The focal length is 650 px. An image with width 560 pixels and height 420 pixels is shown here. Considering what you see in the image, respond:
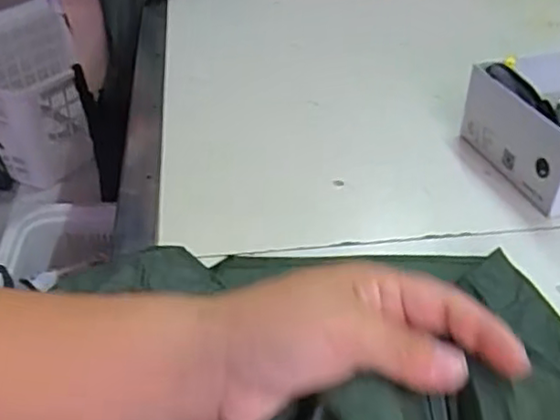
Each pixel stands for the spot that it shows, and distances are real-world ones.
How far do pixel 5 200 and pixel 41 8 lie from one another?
661mm

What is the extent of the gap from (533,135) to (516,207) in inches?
6.01

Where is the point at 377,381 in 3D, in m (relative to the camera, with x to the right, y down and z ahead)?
(0.040, 0.070, 0.260)

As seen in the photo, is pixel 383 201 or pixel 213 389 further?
pixel 383 201

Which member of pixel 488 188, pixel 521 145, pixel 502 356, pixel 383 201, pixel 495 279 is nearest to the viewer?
pixel 502 356

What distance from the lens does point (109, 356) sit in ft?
0.916

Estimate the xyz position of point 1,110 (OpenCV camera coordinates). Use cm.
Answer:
(-78.7, -28.2, 194.3)

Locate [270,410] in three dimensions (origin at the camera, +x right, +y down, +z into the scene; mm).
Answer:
(-4, 84, 271)

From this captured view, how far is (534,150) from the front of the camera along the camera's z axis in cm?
87.0

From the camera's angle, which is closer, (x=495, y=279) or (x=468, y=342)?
(x=468, y=342)

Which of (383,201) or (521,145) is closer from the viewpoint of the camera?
(521,145)

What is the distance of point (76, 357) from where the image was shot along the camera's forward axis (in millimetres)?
281

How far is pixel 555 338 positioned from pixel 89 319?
0.525 meters

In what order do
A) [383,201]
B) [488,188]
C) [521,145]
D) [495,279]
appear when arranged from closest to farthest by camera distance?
1. [495,279]
2. [521,145]
3. [488,188]
4. [383,201]

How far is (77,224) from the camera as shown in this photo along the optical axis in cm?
156.7

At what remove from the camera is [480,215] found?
1030mm

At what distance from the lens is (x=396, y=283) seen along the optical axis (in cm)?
28.4

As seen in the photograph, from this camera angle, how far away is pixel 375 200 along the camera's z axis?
5.223 ft

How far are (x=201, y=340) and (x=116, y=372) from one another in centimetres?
3.9

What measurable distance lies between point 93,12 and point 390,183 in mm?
723

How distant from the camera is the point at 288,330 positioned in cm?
26.2

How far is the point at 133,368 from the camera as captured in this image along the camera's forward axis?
278 mm
